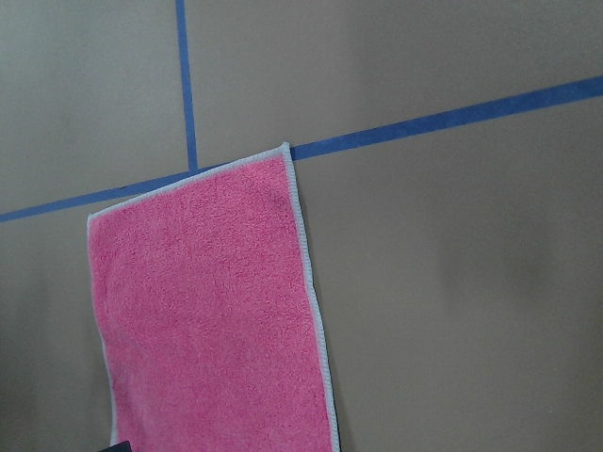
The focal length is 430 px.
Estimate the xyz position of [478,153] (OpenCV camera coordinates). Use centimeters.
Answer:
(10.1, -4.1, 24.8)

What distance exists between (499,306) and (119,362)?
1.107ft

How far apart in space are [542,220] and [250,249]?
0.195 m

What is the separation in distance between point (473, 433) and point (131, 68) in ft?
1.324

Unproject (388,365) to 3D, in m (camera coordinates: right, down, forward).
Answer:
(0.055, 0.090, 0.275)

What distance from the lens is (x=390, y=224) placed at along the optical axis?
0.275 metres

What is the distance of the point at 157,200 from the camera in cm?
38.4

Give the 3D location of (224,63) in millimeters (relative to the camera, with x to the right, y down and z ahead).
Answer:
(-62, -129, 348)

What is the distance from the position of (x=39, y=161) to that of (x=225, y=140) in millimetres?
276

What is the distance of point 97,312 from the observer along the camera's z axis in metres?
0.429

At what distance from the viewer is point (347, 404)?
0.949 ft

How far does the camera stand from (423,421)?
0.264 m

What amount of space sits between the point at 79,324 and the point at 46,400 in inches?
4.40

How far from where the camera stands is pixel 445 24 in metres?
0.258

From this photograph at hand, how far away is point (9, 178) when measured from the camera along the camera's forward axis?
1.719ft

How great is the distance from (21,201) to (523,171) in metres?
0.527

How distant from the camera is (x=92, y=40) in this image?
439mm

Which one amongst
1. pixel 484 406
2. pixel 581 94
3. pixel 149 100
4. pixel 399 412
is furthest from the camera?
pixel 149 100

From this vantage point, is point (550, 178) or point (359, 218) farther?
point (359, 218)

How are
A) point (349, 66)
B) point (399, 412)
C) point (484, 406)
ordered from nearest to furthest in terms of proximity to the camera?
point (484, 406), point (399, 412), point (349, 66)

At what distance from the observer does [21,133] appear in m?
0.511

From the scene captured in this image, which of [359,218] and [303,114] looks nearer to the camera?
[359,218]
